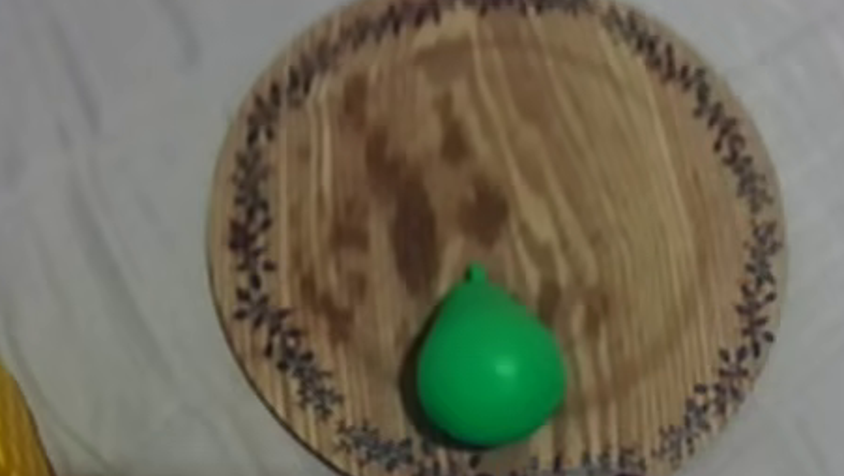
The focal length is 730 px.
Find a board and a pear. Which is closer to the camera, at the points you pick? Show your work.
Board: pixel (594, 154), depth ≈ 40.2 cm
Pear: pixel (487, 368), depth ≈ 32.6 cm
Comparison: 32.6 < 40.2
Answer: pear
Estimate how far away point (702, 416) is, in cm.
36.1
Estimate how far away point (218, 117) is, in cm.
42.0
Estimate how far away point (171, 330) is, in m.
0.384
